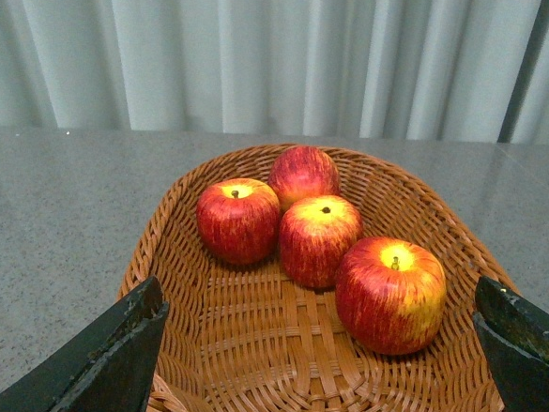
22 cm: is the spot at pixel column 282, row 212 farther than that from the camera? yep
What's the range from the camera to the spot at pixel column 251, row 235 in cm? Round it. 29
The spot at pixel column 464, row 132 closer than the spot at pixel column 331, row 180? nope
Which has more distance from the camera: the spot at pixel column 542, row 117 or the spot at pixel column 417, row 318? spot at pixel column 542, row 117
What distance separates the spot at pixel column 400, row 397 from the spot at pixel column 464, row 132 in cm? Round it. 56
